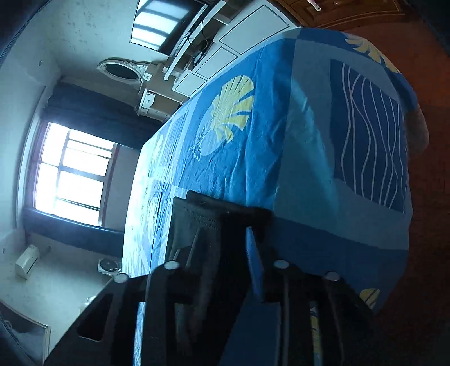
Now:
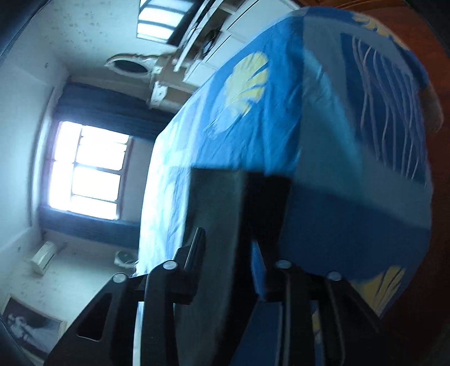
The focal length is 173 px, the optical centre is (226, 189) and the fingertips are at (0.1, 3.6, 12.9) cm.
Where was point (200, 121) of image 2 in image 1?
[186, 139]
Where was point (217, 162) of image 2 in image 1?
[201, 185]
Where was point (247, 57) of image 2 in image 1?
[235, 78]
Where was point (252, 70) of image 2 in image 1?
[239, 94]
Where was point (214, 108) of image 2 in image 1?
[200, 127]
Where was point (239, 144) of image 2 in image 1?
[222, 171]
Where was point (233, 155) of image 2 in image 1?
[215, 181]
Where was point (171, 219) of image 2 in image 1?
[155, 233]
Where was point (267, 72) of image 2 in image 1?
[253, 99]
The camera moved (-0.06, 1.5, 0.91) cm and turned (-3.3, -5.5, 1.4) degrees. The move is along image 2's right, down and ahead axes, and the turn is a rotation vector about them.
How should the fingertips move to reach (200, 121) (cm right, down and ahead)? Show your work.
Same point in image 1: (186, 139)
Lens distortion: small
With the camera's turn undone = (186, 139) rotated by (3.3, 5.5, -1.4) degrees = (201, 130)
Parallax in y = 130 − 121 = 9 px, too small to triangulate
Depth by eye ≈ 30.3 cm
Right of the camera ≈ -4.9 cm
Down from the camera ≈ -12.8 cm
From the fingertips = (right, down, depth) − fingertips = (-4.9, -12.8, 30.3) − (0.1, 3.6, 12.9) = (-5.0, -16.4, 17.4) cm
Is that point where the fingertips would close? no
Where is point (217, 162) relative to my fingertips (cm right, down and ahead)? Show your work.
Same point in image 1: (201, 185)
Lens distortion: too large to triangulate
Depth by eye ≈ 20.7 cm
Right of the camera = (x − centre x) × depth ÷ focal length = (217 − 226) × 20.7 ÷ 173 = -1.1 cm
Down from the camera = (y − centre y) × depth ÷ focal length = (162 − 189) × 20.7 ÷ 173 = -3.2 cm
From the fingertips = (right, down, depth) − fingertips = (-1.1, -3.2, 20.7) − (0.1, 3.6, 12.9) = (-1.2, -6.8, 7.8) cm
Is that point where the fingertips would close? no
